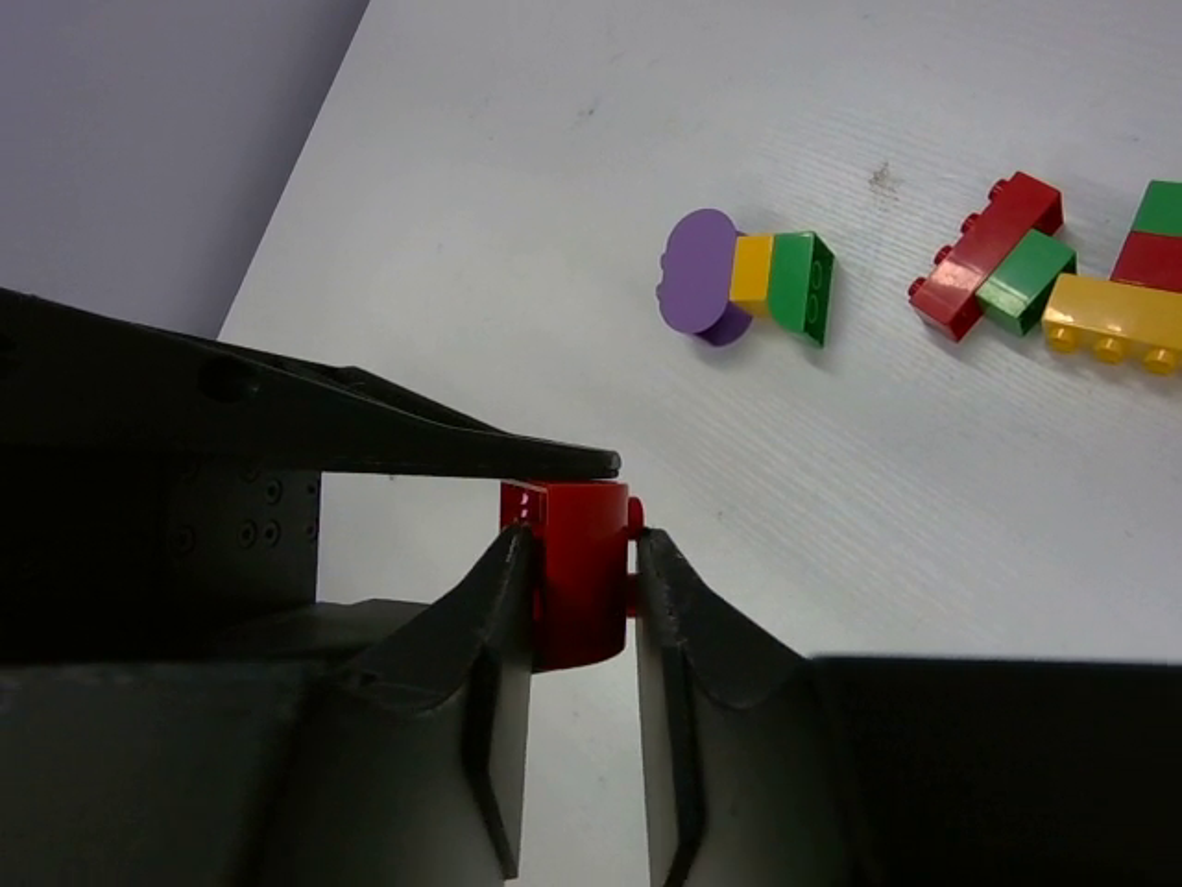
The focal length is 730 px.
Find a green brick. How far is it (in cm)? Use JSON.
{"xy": [1016, 294], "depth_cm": 27.7}
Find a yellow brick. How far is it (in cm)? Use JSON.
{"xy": [1121, 322], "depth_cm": 25.7}
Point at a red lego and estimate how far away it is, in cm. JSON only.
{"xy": [1024, 204], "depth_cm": 27.9}
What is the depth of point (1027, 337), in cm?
30.0
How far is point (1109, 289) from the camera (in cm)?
26.0
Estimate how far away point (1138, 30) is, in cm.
29.2
